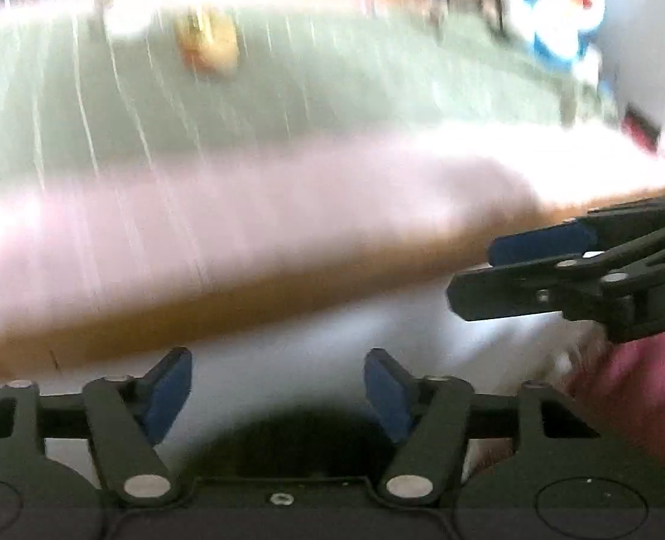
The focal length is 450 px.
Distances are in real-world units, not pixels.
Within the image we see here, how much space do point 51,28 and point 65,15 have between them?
0.199 ft

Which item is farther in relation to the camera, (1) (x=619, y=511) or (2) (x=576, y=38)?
(2) (x=576, y=38)

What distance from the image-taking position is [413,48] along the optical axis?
1.617 feet

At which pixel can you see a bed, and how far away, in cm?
[177, 110], 25.7 cm

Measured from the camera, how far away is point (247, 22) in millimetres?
433

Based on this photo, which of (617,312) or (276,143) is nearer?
(617,312)

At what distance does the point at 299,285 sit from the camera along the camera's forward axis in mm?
201

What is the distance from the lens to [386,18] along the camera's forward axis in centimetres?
60.1

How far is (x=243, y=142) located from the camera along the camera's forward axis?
249mm

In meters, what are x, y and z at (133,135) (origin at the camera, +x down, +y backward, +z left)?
(-0.077, -0.229, 0.112)

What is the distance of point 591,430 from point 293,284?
14.7cm

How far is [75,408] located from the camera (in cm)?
7.6

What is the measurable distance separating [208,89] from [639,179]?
17.97 inches

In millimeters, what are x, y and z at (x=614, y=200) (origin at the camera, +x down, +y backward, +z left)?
(-62, -364, -273)

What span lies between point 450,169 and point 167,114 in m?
0.187

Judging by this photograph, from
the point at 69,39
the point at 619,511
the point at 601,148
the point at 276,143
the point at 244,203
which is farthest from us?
the point at 601,148

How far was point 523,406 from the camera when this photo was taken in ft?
0.275

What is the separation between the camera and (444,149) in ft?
0.997
